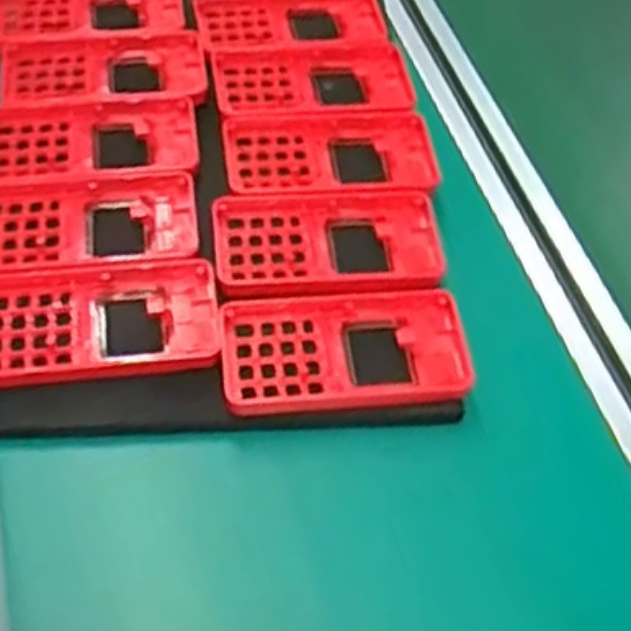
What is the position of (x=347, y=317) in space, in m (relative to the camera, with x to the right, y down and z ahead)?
(0.017, 0.001, 0.529)

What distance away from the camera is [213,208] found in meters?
0.562

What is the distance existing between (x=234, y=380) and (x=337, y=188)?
0.472ft

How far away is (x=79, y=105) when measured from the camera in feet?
2.005

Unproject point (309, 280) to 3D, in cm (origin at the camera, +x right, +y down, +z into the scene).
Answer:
(-0.3, -1.9, 54.4)

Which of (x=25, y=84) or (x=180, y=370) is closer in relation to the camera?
(x=180, y=370)

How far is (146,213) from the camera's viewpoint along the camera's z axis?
0.568m

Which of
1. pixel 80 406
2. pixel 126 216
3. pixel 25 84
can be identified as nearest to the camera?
pixel 80 406

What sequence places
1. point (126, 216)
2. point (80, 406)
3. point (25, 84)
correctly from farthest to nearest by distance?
1. point (25, 84)
2. point (126, 216)
3. point (80, 406)

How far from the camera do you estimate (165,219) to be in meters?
0.569

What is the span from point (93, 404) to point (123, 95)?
8.53 inches

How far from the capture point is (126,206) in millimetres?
570

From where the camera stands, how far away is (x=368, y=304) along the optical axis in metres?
0.531

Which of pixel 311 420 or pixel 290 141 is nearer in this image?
pixel 311 420

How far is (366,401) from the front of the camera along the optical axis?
500 millimetres

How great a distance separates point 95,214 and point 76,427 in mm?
133

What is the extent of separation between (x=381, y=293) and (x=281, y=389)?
7.8 cm

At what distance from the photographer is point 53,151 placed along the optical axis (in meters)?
0.599

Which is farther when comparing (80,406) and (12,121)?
(12,121)

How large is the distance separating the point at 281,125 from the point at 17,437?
24.8cm

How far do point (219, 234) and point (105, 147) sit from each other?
99 mm

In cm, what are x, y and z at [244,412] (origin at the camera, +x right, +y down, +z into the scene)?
(-3.4, 4.7, 49.0)

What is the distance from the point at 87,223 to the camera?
0.566m
